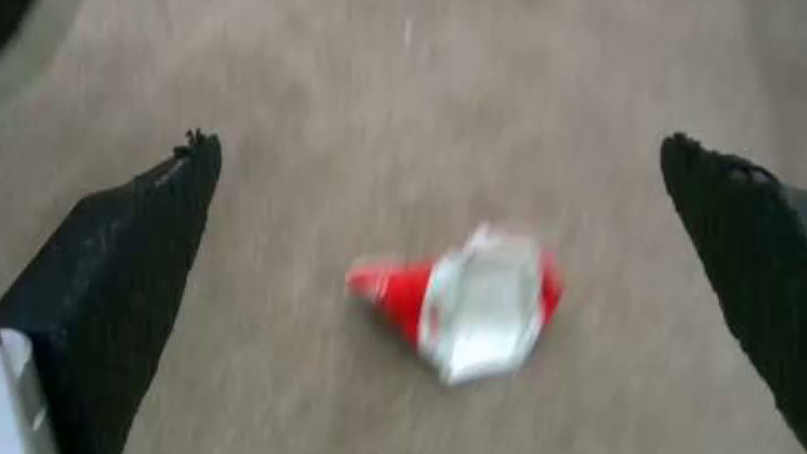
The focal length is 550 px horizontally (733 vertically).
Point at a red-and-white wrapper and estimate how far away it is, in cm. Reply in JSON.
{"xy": [474, 308], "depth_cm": 38.4}
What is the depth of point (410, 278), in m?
0.39
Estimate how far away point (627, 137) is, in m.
0.58
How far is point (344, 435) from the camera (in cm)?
36.1
